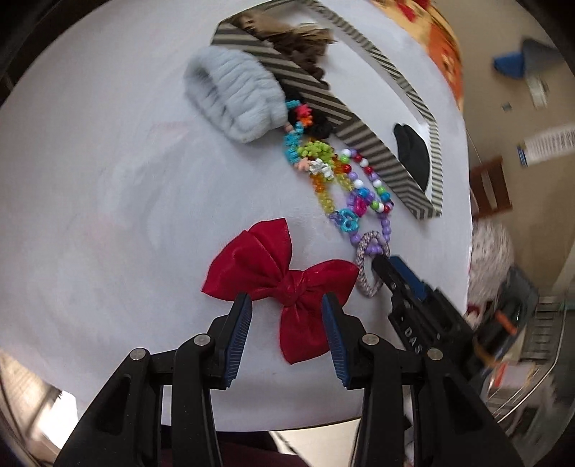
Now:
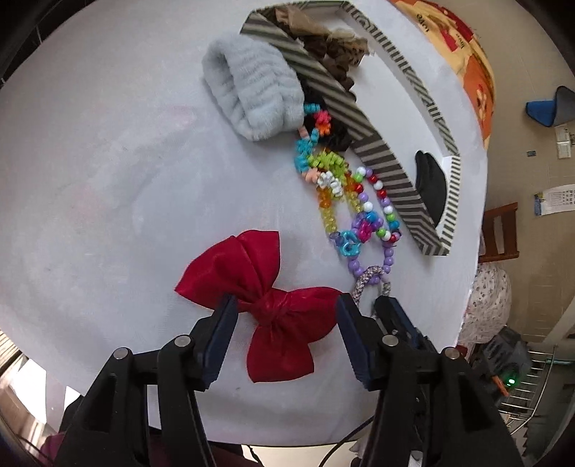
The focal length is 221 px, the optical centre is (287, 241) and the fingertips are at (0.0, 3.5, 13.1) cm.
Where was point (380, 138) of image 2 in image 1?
[359, 120]
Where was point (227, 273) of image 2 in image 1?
[247, 265]
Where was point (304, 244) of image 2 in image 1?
[308, 227]
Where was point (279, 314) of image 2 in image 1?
[300, 292]
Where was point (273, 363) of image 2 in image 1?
[303, 341]
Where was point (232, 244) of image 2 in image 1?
[246, 238]
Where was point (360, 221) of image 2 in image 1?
[354, 198]
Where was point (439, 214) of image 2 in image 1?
[426, 180]
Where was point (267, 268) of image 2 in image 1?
[282, 253]
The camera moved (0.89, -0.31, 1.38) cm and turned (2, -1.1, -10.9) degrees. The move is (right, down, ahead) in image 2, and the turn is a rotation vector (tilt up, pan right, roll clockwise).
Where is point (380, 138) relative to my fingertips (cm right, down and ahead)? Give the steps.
In image 1: (359, 120)
Lens distortion: too large to triangulate
Estimated depth ~ 15.6 cm
Right of the camera ~ 7.6 cm
Down from the camera ~ -8.4 cm
Offset = (right, down, depth) - fingertips = (7.6, -8.4, 15.6) - (0.0, 3.5, 13.1) = (7.6, -11.9, 2.5) cm
Between the fingers? no
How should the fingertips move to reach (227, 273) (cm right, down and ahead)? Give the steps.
In image 1: (247, 265)
Lens distortion: too large to triangulate
Estimated depth ~ 12.0 cm
Right of the camera ~ -3.4 cm
Down from the camera ~ 1.8 cm
Offset = (right, down, depth) - fingertips = (-3.4, 1.8, 12.0) - (0.0, 3.5, 13.1) = (-3.4, -1.7, -1.1) cm
Between the fingers? no
